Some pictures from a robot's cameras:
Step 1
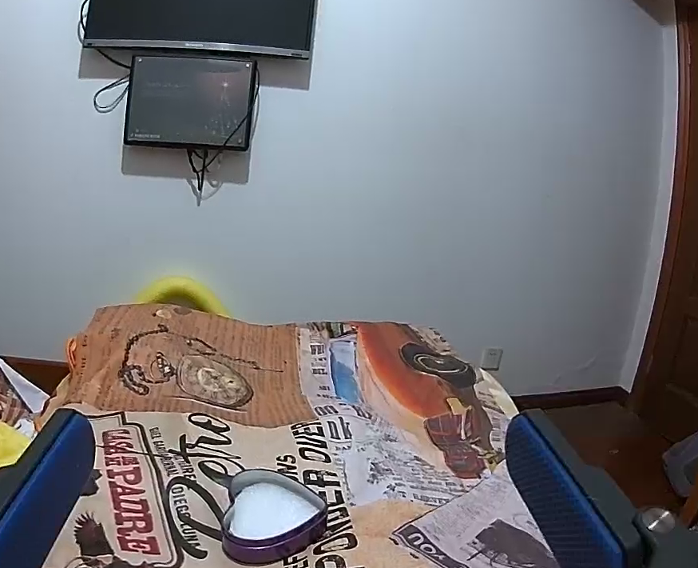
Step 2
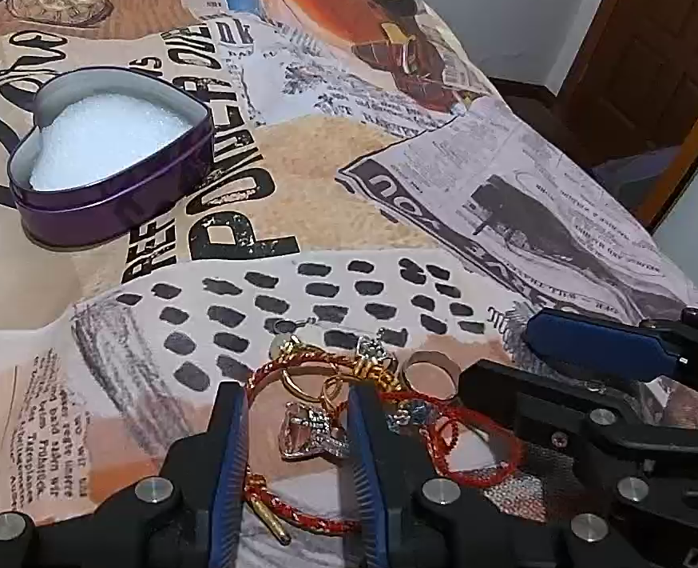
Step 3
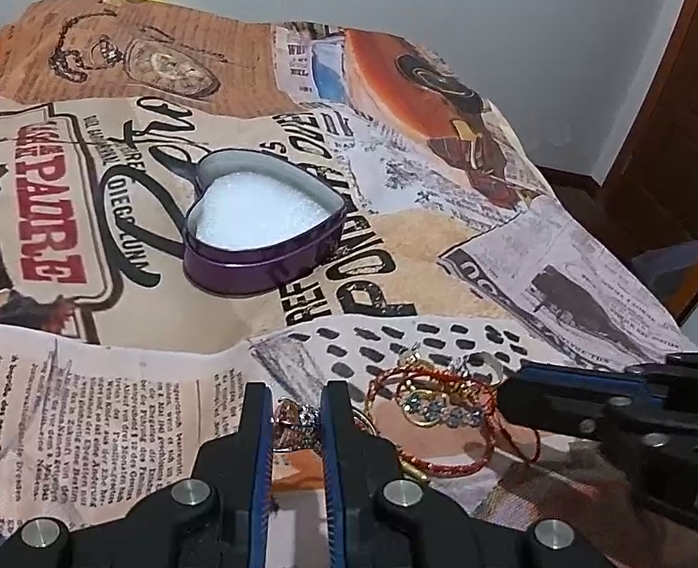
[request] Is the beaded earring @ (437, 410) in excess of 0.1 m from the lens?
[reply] yes
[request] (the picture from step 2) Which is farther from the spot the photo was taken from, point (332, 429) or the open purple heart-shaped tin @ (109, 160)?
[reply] the open purple heart-shaped tin @ (109, 160)
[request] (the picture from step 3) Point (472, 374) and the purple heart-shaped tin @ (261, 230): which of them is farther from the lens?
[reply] the purple heart-shaped tin @ (261, 230)
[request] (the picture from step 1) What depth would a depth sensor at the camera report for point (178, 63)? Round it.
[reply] around 1.3 m
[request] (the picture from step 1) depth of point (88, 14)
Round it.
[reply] around 1.2 m
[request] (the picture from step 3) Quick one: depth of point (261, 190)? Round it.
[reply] around 0.3 m
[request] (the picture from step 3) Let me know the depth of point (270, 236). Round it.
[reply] around 0.3 m
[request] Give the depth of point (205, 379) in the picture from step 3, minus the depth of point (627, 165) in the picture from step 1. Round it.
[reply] -1.7 m
